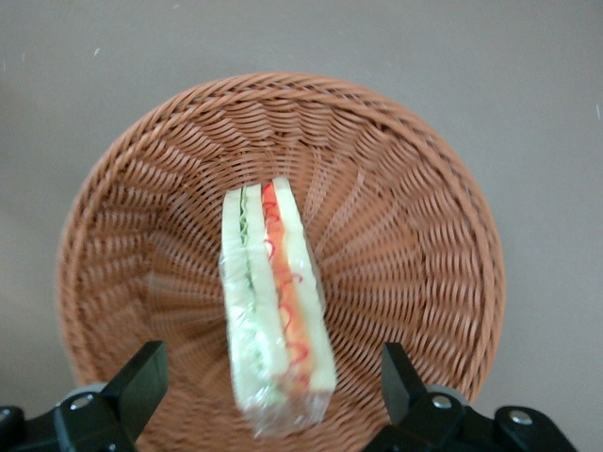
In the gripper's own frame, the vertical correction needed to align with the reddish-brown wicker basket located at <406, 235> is 3.0 cm up.
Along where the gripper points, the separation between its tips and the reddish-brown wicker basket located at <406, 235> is 11.7 cm.
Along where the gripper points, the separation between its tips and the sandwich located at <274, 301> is 3.0 cm.
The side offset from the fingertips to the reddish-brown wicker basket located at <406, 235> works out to 9.0 cm right.
